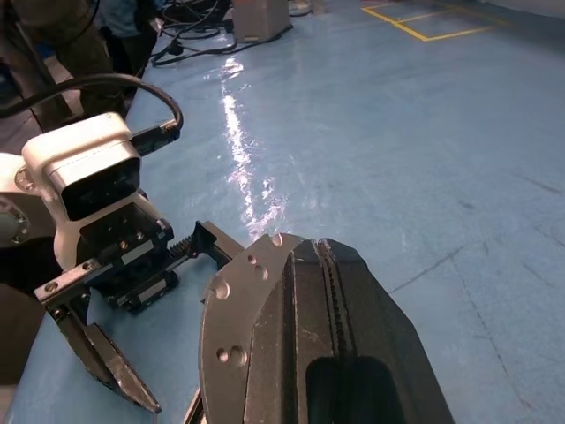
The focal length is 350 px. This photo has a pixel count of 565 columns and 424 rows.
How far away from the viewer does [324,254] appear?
87 mm

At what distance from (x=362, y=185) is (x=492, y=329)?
141 millimetres

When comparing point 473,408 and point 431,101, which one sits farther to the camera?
point 431,101

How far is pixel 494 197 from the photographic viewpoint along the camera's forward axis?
0.256 metres

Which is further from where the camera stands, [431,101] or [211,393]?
[431,101]

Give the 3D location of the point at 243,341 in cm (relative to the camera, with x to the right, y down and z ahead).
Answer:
(-1.0, 3.5, 9.5)

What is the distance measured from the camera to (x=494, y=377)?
16.5 cm

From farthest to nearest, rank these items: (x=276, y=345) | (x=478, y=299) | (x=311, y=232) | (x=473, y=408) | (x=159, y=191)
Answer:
(x=159, y=191) > (x=311, y=232) > (x=478, y=299) > (x=473, y=408) > (x=276, y=345)

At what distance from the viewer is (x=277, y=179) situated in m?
0.310

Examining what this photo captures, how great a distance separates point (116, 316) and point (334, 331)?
0.198 metres

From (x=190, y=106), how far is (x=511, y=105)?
37.7 cm

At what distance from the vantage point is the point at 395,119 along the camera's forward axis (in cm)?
36.6

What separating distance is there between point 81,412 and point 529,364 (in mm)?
226

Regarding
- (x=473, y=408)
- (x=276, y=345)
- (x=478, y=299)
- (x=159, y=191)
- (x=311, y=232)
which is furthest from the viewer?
(x=159, y=191)

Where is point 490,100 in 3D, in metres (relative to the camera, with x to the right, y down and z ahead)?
(0.227, -0.121, 0.370)

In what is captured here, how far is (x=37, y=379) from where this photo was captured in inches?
7.74

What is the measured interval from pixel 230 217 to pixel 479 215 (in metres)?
0.184

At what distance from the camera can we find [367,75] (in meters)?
0.465

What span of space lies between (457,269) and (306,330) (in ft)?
0.599

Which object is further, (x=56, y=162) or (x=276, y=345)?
(x=56, y=162)

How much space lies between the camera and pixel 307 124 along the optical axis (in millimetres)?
383

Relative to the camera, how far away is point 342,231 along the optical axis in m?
0.251

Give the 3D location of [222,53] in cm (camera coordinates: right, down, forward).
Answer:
(-10.4, -29.5, 64.1)
